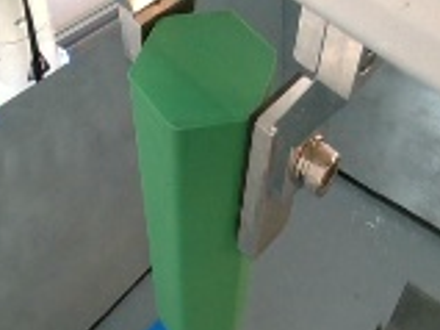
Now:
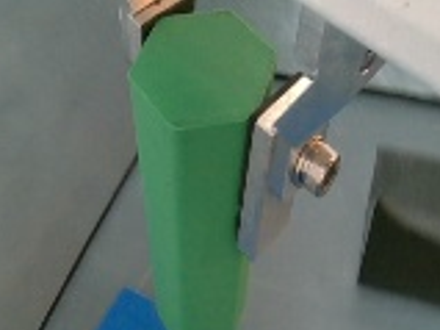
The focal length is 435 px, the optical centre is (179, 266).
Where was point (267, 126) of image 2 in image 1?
moved
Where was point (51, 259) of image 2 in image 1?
[129, 261]
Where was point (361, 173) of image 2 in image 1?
[392, 295]
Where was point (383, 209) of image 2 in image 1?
out of view
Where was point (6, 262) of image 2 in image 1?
[98, 252]
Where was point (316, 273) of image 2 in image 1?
out of view
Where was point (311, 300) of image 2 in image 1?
out of view
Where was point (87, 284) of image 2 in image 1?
[151, 290]
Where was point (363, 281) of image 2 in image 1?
out of view
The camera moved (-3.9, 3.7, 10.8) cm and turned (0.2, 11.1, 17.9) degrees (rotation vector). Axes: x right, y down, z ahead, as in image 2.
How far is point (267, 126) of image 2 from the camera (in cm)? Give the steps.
In image 1: it moved, so can't triangulate
Estimated depth ≈ 10.6 cm
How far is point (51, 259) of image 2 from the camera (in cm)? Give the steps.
In image 1: (129, 261)
Lens distortion: small
Corrected for the turn = (129, 261) rotated by (-0.2, -11.1, -17.9) degrees = (43, 292)
Shift in y = 292 − 259 = 33 px
Pixels from centre = 292 − 266 = 26 px
Depth = (focal length × move down − pixels from centre × move ahead) ÷ shift = (435 × 3.7 − 26 × 10.8) ÷ 33 = (1609.5 − 280.8) ÷ 33 = 1328.7 ÷ 33 = 40.3 cm
